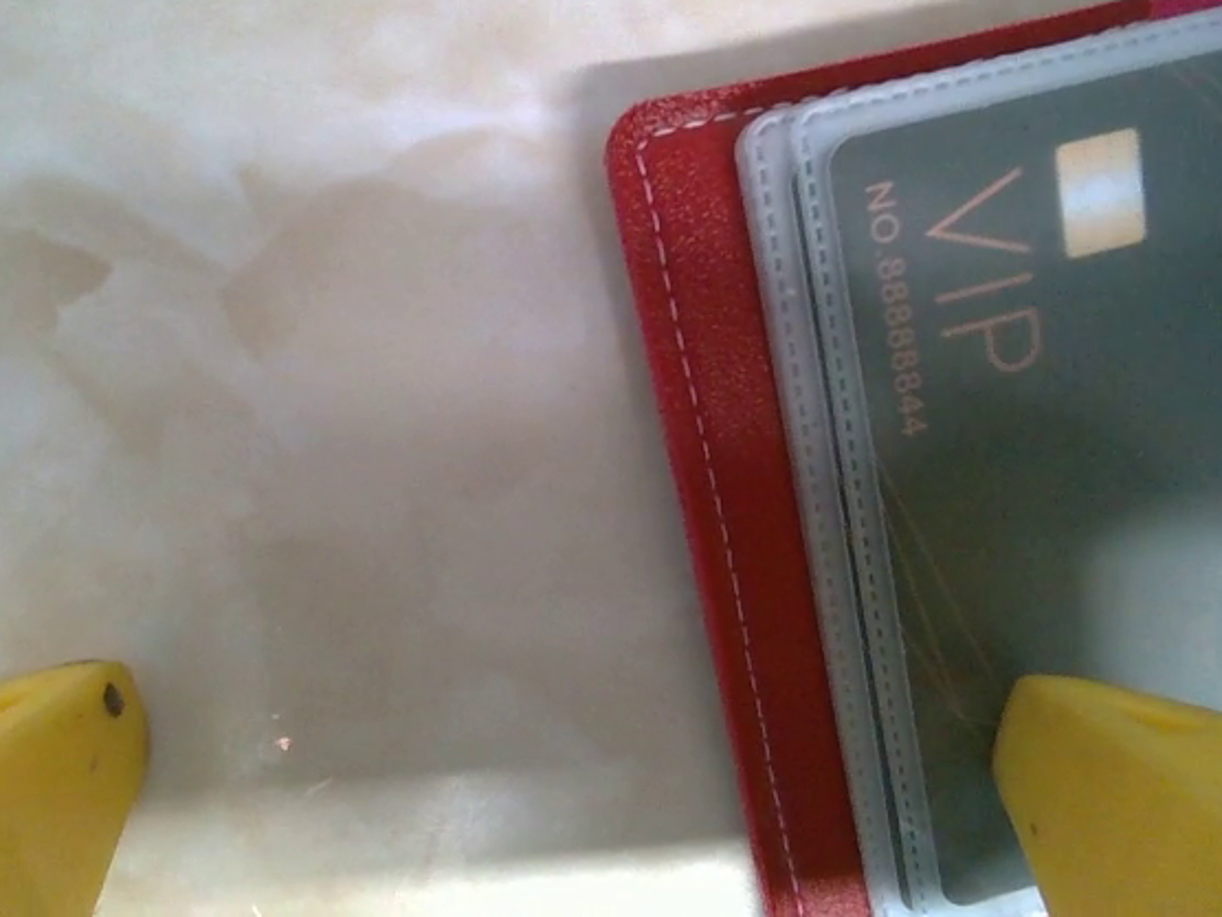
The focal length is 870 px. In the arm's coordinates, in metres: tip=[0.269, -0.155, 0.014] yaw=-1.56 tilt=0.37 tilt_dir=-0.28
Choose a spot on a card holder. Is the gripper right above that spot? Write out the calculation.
Card holder: at (724, 524)
Spot straight below the gripper: (568, 695)
Error right in the image ≈ 0.016 m
Error up in the image ≈ 0.021 m
Image right, in the arm's axes = (cos(yaw), sin(yaw)) = (cos(-1.56), sin(-1.56)) = (0.011, -1.000)
Image up, in the arm's axes = (-sin(yaw), cos(yaw)) = (1.000, 0.011)
Move = error right × image right + error up × image up = 0.016 × (0.011, -1.000) + 0.021 × (1.000, 0.011) = (0.021, -0.016) m
New position = tip + move = (0.269, -0.155) + (0.021, -0.016) = (0.290, -0.171) m
Length of the move = √(0.021² + (-0.016)²) = 0.026 m
Lined up (within 0.02 m)? 0.026 ≥ 0.02, so no
